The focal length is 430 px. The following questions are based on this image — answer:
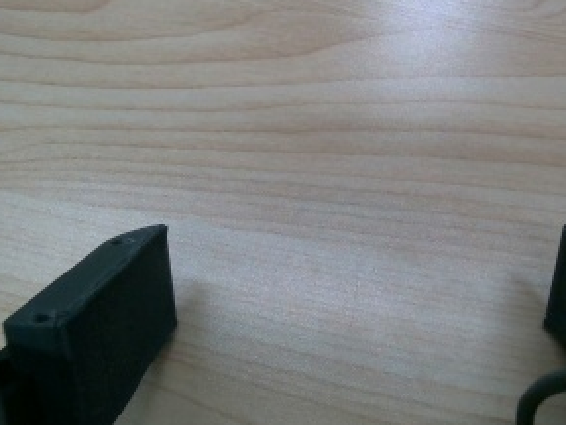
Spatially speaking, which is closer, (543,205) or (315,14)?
(543,205)

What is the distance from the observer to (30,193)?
127 mm

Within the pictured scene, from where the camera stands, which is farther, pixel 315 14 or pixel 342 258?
pixel 315 14

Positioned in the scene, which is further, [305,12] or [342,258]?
[305,12]

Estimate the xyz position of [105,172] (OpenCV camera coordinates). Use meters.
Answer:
(-0.050, -0.011, 0.128)

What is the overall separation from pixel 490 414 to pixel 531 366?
14 millimetres

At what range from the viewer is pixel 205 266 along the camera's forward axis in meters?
0.111

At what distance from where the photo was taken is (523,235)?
0.104m

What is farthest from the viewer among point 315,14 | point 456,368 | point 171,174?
point 315,14

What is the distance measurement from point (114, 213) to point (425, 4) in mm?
123

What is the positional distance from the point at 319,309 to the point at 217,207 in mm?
40

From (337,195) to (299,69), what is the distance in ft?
0.159

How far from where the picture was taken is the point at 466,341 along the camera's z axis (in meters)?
0.094

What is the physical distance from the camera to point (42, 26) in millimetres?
160

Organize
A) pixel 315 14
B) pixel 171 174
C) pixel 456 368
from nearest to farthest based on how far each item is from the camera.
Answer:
1. pixel 456 368
2. pixel 171 174
3. pixel 315 14

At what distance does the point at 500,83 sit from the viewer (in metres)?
0.127

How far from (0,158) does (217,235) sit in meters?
0.072

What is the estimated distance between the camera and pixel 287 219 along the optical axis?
0.114 meters

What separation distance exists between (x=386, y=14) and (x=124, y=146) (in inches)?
3.82

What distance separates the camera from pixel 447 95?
128mm

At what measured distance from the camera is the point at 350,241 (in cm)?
10.9

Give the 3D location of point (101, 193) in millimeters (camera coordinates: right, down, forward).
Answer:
(-50, -5, 125)

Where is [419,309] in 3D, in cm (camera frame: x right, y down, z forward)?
(3.3, 2.3, 9.9)
